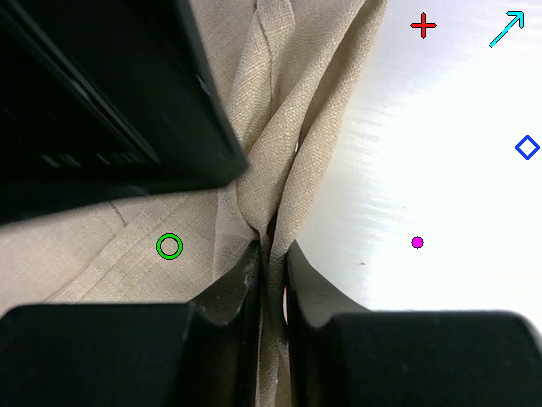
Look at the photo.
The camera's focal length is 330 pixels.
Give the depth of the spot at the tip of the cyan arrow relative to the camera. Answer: about 0.132m
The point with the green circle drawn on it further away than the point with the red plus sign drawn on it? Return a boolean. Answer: true
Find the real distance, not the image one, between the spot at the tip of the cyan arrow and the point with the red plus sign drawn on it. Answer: about 0.037m
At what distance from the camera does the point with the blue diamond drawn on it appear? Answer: about 0.136m
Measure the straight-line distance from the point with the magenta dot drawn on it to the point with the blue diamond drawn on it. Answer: about 0.059m
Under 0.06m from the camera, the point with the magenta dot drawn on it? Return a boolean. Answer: false
